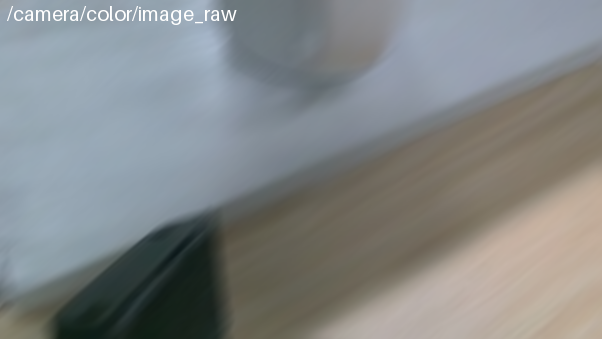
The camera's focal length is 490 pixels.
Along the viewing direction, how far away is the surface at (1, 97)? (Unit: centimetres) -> Its depth is about 20.6 centimetres.
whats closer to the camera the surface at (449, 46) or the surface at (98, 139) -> The surface at (98, 139) is the nearer one.
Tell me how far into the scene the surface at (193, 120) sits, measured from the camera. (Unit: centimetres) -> 19.6 centimetres.
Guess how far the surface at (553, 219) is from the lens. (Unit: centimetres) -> The camera is 18.1 centimetres from the surface at (553, 219).
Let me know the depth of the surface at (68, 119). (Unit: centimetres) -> I'd estimate 19.8 centimetres.
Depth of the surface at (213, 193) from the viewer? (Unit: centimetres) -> 17.3 centimetres.
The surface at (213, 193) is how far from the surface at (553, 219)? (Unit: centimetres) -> About 12.9 centimetres, straight-line.
